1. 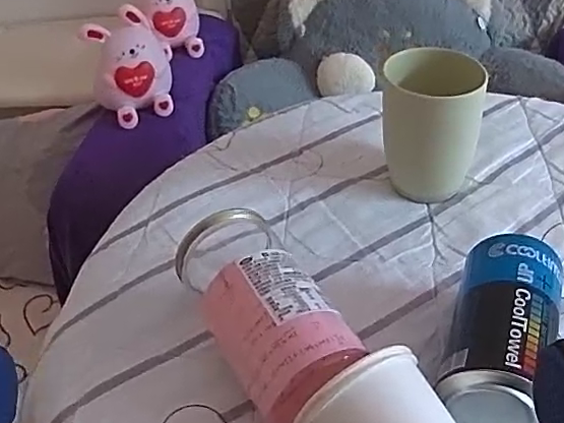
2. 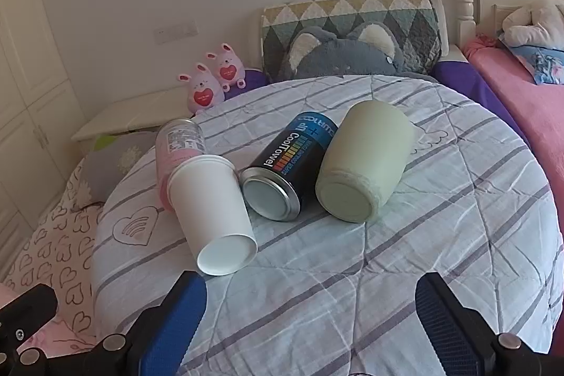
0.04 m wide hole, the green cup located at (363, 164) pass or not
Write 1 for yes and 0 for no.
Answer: 0
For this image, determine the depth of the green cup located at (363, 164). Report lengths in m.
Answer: 0.266
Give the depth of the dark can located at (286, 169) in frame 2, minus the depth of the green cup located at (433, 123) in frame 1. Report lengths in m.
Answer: -0.156
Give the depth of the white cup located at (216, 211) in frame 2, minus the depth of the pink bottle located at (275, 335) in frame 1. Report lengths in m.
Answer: -0.057
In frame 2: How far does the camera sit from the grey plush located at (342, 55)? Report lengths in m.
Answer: 0.984
